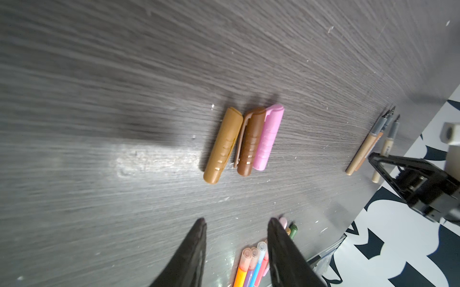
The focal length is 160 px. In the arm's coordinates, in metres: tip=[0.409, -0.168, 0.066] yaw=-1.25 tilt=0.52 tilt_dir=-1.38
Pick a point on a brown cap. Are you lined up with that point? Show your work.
Brown cap: pixel (254, 118)
Going straight down, the gripper lands at: (208, 182)
Gap right in the image: about 0.041 m
Gap up in the image: about 0.042 m
Image right, in the arm's axes = (cos(yaw), sin(yaw)) = (cos(-1.25), sin(-1.25)) = (0.315, -0.949)
Image up, in the arm's axes = (-sin(yaw), cos(yaw)) = (0.949, 0.315)
Move = gap right * image right + gap up * image up = 0.041 * (0.315, -0.949) + 0.042 * (0.949, 0.315) = (0.053, -0.026) m
New position = tip + move = (0.409, -0.168) + (0.053, -0.026) = (0.462, -0.194) m
Distance to move = sqrt(0.053^2 + (-0.026)^2) = 0.059 m
Lined up (within 0.02 m)? 0.059 >= 0.02, so no
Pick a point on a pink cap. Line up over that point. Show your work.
Pink cap: pixel (273, 115)
Going straight down, the gripper lands at: (208, 182)
Gap right in the image: about 0.059 m
Gap up in the image: about 0.041 m
Image right, in the arm's axes = (cos(yaw), sin(yaw)) = (cos(-1.25), sin(-1.25)) = (0.315, -0.949)
Image up, in the arm's axes = (-sin(yaw), cos(yaw)) = (0.949, 0.315)
Move = gap right * image right + gap up * image up = 0.059 * (0.315, -0.949) + 0.041 * (0.949, 0.315) = (0.057, -0.043) m
New position = tip + move = (0.409, -0.168) + (0.057, -0.043) = (0.466, -0.211) m
Distance to move = sqrt(0.057^2 + (-0.043)^2) = 0.071 m
Lined up before the move (within 0.02 m)? 0.071 >= 0.02, so no
